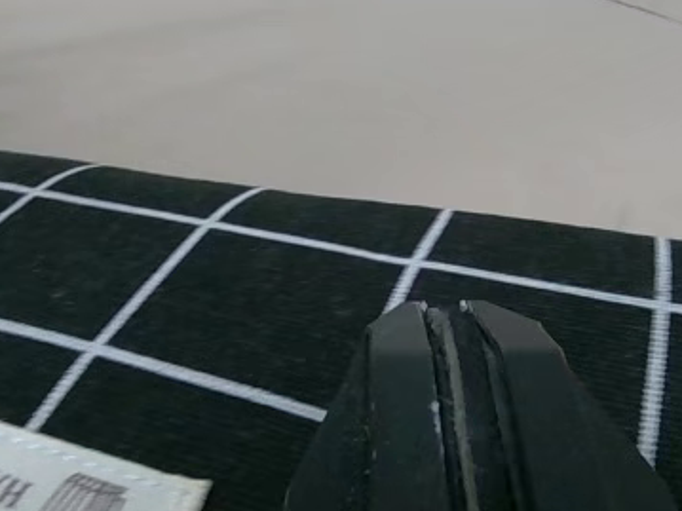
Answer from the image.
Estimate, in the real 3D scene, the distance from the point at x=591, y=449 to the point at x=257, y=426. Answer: Just about 6.3 centimetres.
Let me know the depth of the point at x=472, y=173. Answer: Somewhere near 18.8 centimetres.
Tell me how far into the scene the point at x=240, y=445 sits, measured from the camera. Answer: It's 11.4 centimetres away.
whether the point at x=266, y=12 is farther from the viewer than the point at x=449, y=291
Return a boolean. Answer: true
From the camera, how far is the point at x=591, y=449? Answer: 6.4 centimetres or so.
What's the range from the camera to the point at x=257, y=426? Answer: It's about 11.6 centimetres away.
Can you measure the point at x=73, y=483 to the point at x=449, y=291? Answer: That's roughly 6.6 centimetres.
